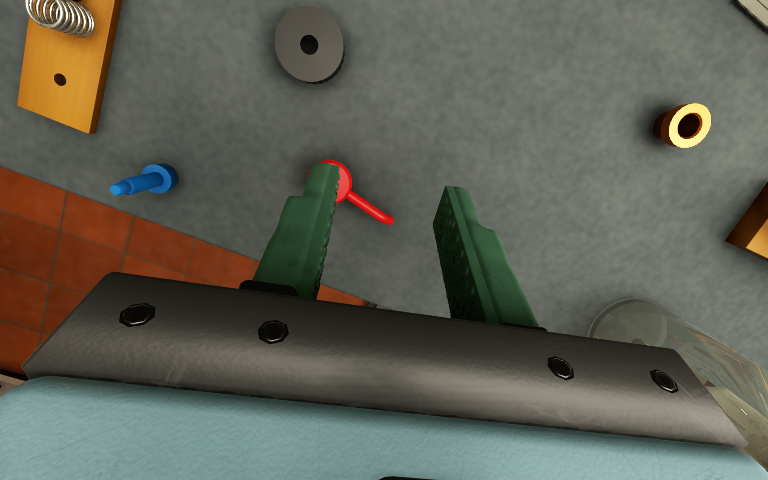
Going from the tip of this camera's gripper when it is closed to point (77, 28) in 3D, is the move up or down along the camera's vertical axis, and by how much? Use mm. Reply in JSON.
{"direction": "up", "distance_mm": 120}

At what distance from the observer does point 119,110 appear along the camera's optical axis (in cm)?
27.5

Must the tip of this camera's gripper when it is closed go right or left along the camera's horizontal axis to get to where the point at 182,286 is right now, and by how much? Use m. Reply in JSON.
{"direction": "left", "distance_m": 0.037}

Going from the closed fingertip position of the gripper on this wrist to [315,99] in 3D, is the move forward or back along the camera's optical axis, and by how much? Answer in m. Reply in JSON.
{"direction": "forward", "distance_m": 0.127}

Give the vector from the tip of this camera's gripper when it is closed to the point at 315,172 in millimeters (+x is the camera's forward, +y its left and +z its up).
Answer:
(-18, 27, 7)

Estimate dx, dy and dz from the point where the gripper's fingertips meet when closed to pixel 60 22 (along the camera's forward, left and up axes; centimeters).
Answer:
(7.3, 20.2, 11.6)

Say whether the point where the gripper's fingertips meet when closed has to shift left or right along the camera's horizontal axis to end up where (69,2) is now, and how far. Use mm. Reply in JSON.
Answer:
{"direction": "left", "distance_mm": 203}

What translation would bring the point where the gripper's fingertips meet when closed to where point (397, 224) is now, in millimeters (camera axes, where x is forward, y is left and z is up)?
(160, -10, -5)

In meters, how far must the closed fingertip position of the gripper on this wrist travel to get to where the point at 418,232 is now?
0.166

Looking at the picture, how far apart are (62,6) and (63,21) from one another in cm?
3.2

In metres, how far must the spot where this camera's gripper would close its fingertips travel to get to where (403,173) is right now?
0.152

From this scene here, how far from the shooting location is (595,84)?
28.5cm

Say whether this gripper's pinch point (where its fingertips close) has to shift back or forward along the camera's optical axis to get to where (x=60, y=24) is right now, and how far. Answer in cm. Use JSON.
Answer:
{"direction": "forward", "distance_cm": 7.4}

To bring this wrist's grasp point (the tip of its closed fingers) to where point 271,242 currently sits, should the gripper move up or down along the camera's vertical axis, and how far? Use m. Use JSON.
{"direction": "down", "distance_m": 0.019}

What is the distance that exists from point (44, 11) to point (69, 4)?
0.019 meters

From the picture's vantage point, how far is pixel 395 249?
0.319 meters

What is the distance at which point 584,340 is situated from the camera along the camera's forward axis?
72mm

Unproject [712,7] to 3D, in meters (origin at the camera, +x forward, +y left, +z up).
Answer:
(0.272, -0.246, 0.174)

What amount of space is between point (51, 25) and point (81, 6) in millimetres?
29

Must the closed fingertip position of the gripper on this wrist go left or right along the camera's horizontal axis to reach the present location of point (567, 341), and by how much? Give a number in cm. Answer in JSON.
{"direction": "right", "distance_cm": 3.4}
